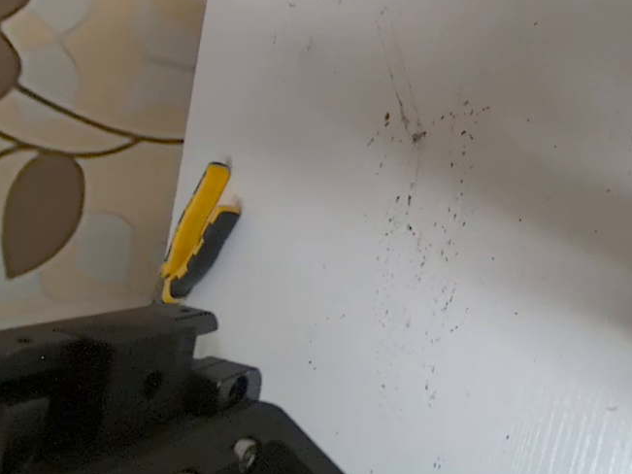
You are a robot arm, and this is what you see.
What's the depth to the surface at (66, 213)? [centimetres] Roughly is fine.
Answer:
71cm, roughly.
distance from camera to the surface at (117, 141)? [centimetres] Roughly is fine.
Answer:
The surface at (117, 141) sits about 71cm away.
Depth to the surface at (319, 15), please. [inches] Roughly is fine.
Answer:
About 18in from the camera.
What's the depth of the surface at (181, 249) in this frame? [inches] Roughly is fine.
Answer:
Roughly 23in from the viewpoint.
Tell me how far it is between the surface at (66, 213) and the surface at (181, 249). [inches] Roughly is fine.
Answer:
About 7in.
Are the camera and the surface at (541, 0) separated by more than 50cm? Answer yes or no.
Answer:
No.
